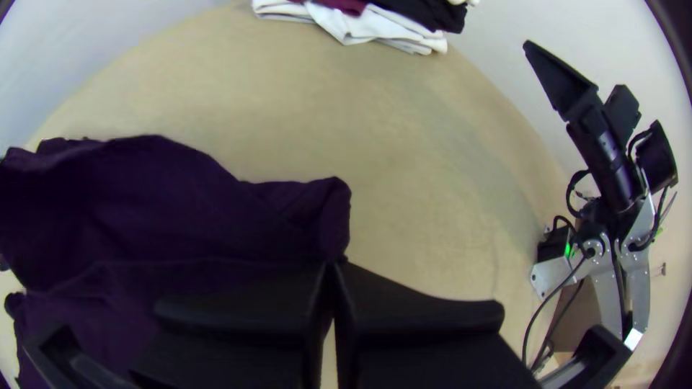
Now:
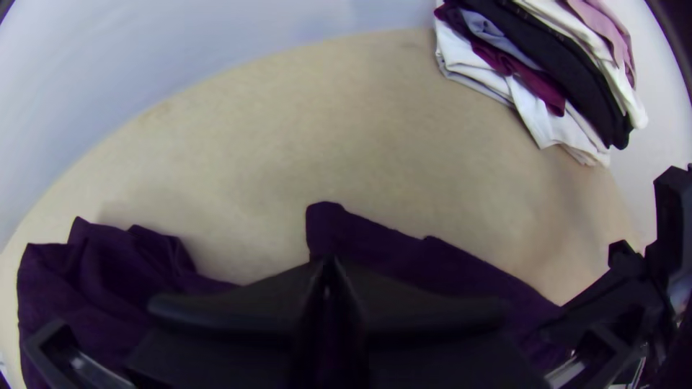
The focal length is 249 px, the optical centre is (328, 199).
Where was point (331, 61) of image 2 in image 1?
[180, 31]
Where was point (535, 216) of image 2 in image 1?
[323, 83]
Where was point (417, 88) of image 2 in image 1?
[232, 31]
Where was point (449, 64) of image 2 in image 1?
[256, 8]
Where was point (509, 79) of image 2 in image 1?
[307, 3]
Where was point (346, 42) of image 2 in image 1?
[194, 17]
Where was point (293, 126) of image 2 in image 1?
[149, 71]
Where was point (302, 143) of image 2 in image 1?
[151, 78]
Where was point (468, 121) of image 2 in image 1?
[267, 40]
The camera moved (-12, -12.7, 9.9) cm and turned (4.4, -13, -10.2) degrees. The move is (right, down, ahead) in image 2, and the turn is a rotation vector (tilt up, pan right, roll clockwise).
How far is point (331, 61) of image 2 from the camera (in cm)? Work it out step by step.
Same point in image 1: (180, 31)
Lens distortion: too large to triangulate
Depth by eye ≈ 23.6 cm
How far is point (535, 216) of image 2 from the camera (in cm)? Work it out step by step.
Same point in image 1: (323, 83)
Lens distortion: too large to triangulate
Depth by eye ≈ 17.8 cm
